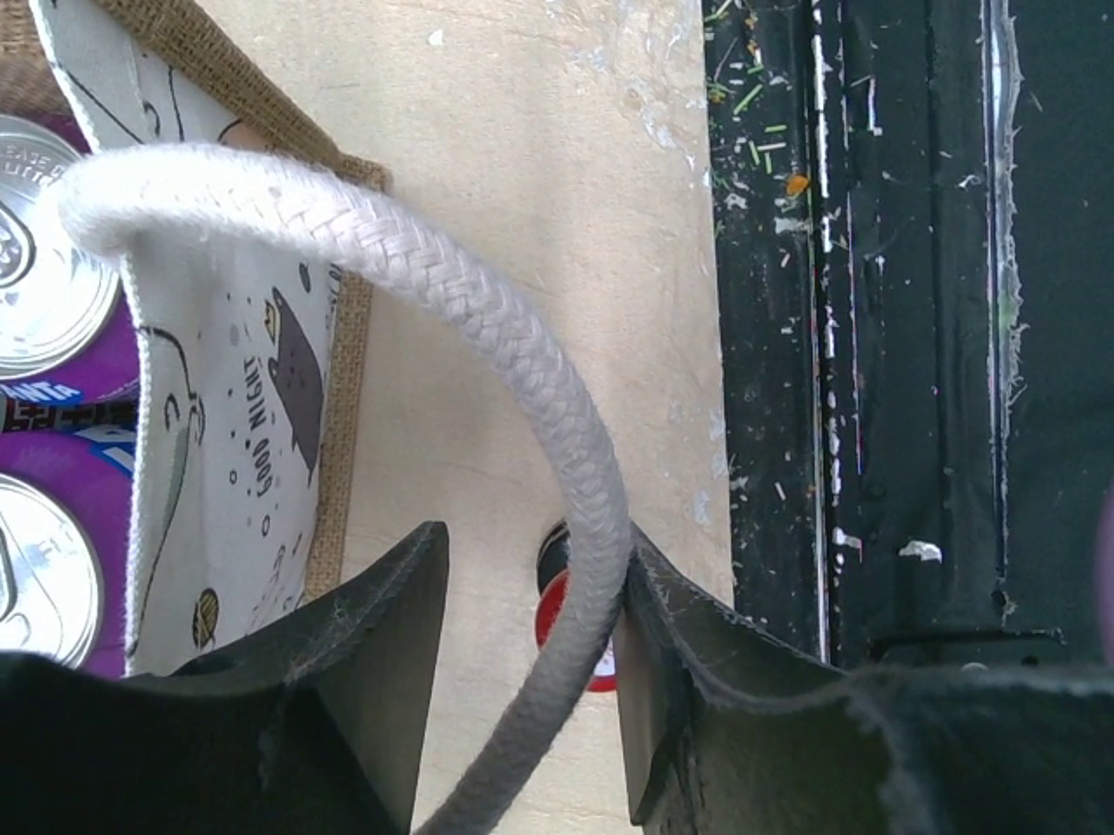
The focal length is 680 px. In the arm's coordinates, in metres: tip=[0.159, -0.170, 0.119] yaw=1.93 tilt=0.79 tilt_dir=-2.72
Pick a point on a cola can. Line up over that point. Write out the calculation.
Cola can: pixel (67, 334)
Where the gripper would land: (558, 476)
Gap right in the picture ≈ -0.095 m
Gap up in the picture ≈ 0.043 m
Picture right, in the arm's axes = (cos(yaw), sin(yaw)) = (cos(1.93), sin(1.93)) = (-0.352, 0.936)
Picture up, in the arm's axes = (-sin(yaw), cos(yaw)) = (-0.936, -0.352)
Move = gap right * picture right + gap up * picture up = -0.095 * (-0.352, 0.936) + 0.043 * (-0.936, -0.352) = (-0.007, -0.104) m
Goal = tip + move = (0.159, -0.170) + (-0.007, -0.104) = (0.152, -0.274) m
Length of the move = sqrt((-0.007)^2 + (-0.104)^2) = 0.104 m
Lined up already (within 0.02 m)? 0.104 >= 0.02, so no
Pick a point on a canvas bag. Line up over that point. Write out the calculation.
Canvas bag: pixel (249, 329)
Where the gripper would land: (558, 476)
Gap right in the picture ≈ -0.065 m
Gap up in the picture ≈ 0.046 m
Picture right, in the arm's axes = (cos(yaw), sin(yaw)) = (cos(1.93), sin(1.93)) = (-0.352, 0.936)
Picture up, in the arm's axes = (-sin(yaw), cos(yaw)) = (-0.936, -0.352)
Move = gap right * picture right + gap up * picture up = -0.065 * (-0.352, 0.936) + 0.046 * (-0.936, -0.352) = (-0.020, -0.077) m
Goal = tip + move = (0.159, -0.170) + (-0.020, -0.077) = (0.139, -0.247) m
Length of the move = sqrt((-0.020)^2 + (-0.077)^2) = 0.080 m
Lined up already (within 0.02 m)? 0.080 >= 0.02, so no
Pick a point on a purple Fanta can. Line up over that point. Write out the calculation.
Purple Fanta can: pixel (63, 479)
Where the gripper would land: (558, 476)
Gap right in the picture ≈ -0.100 m
Gap up in the picture ≈ 0.013 m
Picture right, in the arm's axes = (cos(yaw), sin(yaw)) = (cos(1.93), sin(1.93)) = (-0.352, 0.936)
Picture up, in the arm's axes = (-sin(yaw), cos(yaw)) = (-0.936, -0.352)
Move = gap right * picture right + gap up * picture up = -0.100 * (-0.352, 0.936) + 0.013 * (-0.936, -0.352) = (0.023, -0.098) m
Goal = tip + move = (0.159, -0.170) + (0.023, -0.098) = (0.182, -0.268) m
Length of the move = sqrt(0.023^2 + (-0.098)^2) = 0.101 m
Lined up already (within 0.02 m)? 0.101 >= 0.02, so no
